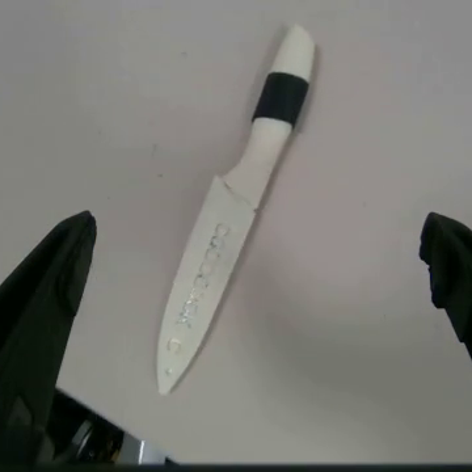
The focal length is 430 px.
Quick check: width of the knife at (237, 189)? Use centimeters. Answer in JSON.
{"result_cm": 3}
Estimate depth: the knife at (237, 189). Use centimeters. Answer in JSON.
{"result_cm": 22}
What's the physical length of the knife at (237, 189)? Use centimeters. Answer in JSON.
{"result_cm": 20}
